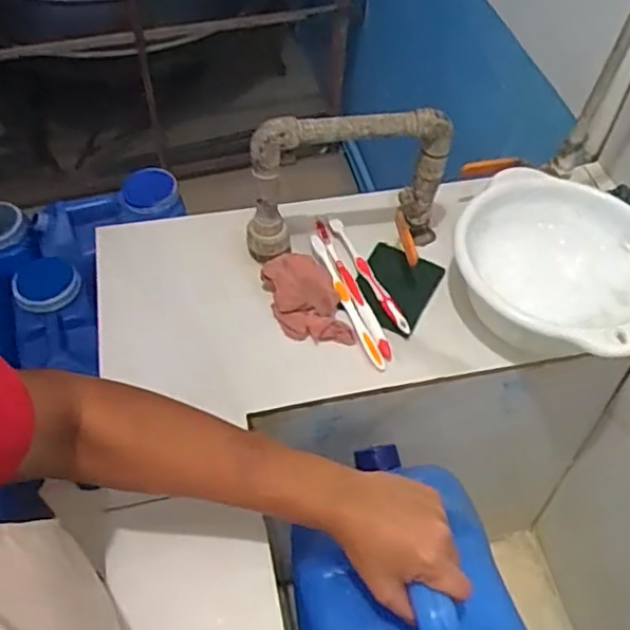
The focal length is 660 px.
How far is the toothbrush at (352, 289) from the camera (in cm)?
69.9
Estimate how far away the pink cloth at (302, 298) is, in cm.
67.6
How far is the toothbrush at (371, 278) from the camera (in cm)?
71.1
